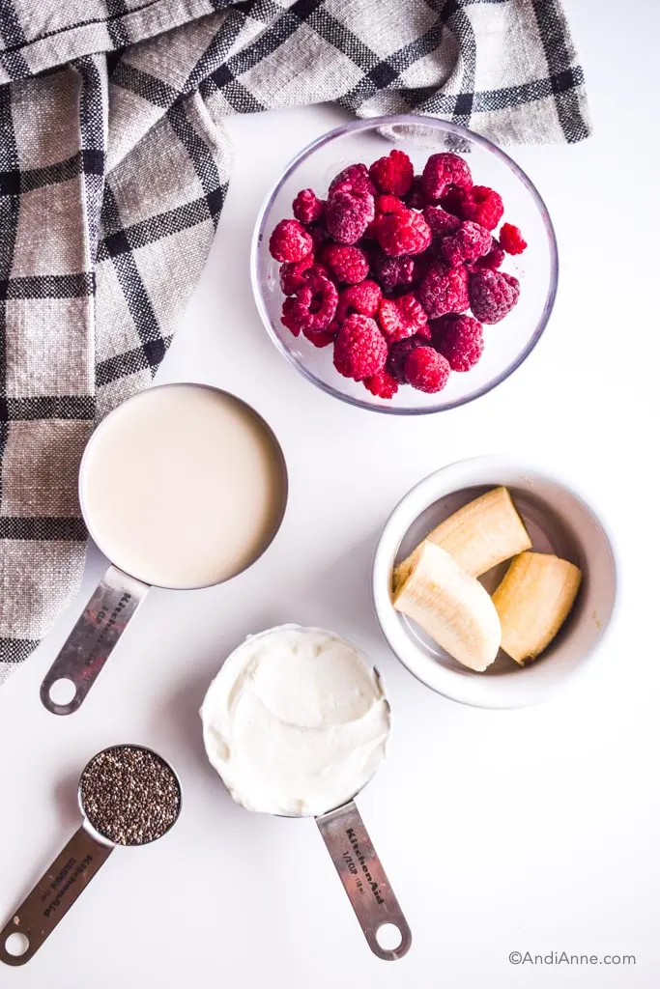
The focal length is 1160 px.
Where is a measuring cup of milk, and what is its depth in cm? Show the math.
Position in the image: (168, 511)
Opposite edges: (49, 710), (237, 399)
Apparent size = sqrt((237 - 49)**2 + (710 - 399)**2) = 363 px
Actual size ~ 14.9 cm
Distance from the camera = focal length * actual size / apparent size = 1160 * 14.9 / 363 = 47.6 cm
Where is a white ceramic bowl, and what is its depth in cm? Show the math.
Position in the image: (547, 534)
Opposite edges: (500, 706), (502, 457)
Apparent size = sqrt((502 - 500)**2 + (706 - 457)**2) = 249 px
Actual size ~ 10.1 cm
Distance from the camera = focal length * actual size / apparent size = 1160 * 10.1 / 249 = 47.1 cm
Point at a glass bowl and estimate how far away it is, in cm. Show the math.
Position in the image: (521, 266)
Opposite edges: (283, 174), (541, 331)
Apparent size = sqrt((541 - 283)**2 + (331 - 174)**2) = 302 px
Actual size ~ 13.0 cm
Distance from the camera = focal length * actual size / apparent size = 1160 * 13.0 / 302 = 49.9 cm
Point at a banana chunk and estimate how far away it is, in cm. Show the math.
Position in the image: (477, 535)
Opposite edges: (394, 572), (520, 517)
Apparent size = sqrt((520 - 394)**2 + (572 - 517)**2) = 137 px
Actual size ~ 5.6 cm
Distance from the camera = focal length * actual size / apparent size = 1160 * 5.6 / 137 = 47.4 cm
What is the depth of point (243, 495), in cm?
47.9
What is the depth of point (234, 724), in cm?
47.7
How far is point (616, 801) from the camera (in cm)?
51.9
